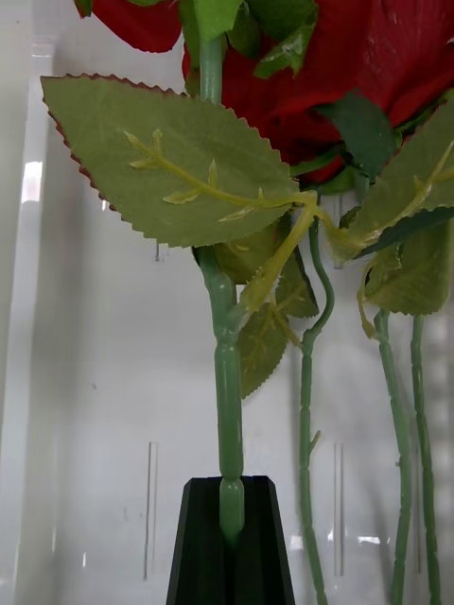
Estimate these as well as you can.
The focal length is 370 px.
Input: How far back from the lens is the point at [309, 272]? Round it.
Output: That's 23 centimetres.
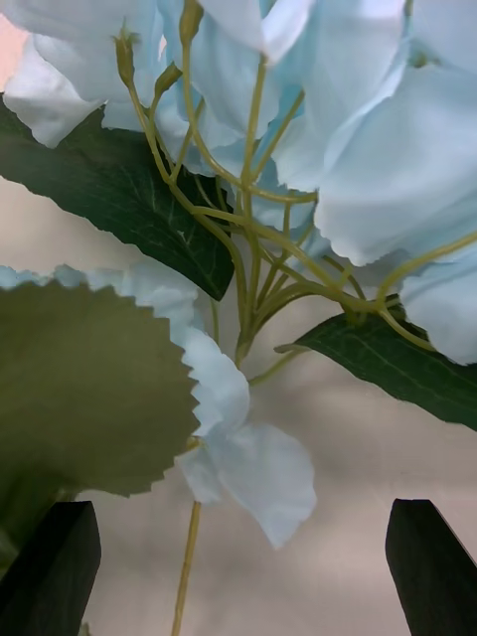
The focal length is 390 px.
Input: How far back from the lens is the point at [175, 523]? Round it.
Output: That's 15 centimetres.
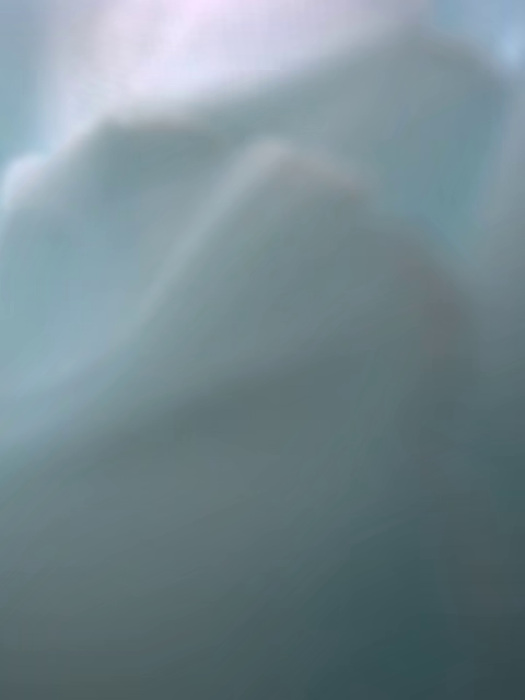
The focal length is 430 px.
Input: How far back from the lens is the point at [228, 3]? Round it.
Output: That's 9 centimetres.
